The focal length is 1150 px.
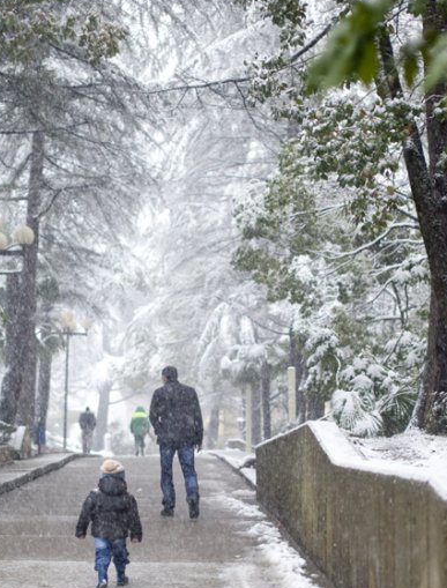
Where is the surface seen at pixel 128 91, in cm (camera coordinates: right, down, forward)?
(-199, -424, 2419)

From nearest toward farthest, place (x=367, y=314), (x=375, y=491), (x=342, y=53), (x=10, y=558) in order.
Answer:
(x=342, y=53), (x=375, y=491), (x=10, y=558), (x=367, y=314)

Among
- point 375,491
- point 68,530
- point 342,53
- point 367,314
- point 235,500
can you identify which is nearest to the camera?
point 342,53

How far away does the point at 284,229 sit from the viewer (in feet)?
65.4

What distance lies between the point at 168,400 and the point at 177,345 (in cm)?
3131

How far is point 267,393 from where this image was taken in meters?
37.6

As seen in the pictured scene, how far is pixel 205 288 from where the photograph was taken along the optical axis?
3985cm

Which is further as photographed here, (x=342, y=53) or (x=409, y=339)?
(x=409, y=339)

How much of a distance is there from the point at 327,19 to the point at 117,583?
12302 mm

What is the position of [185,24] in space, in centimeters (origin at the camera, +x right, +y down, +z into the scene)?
(-73, -511, 2198)

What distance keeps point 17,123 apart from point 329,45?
76.4 ft

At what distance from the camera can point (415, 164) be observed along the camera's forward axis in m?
11.5

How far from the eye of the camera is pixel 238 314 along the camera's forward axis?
1479 inches

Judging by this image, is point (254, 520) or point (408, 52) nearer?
point (408, 52)

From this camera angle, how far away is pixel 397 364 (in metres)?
17.7

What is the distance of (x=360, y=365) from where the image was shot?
16.6 meters

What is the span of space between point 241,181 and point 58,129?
13476 millimetres

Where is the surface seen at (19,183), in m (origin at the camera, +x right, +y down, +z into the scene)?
(-6.30, -3.42, 35.46)

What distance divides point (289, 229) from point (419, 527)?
15.0 metres

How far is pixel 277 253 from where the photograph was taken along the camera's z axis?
866 inches

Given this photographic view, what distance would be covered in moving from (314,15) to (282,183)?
5622mm

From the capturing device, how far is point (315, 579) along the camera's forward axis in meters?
8.42

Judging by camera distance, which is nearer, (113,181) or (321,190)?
(321,190)
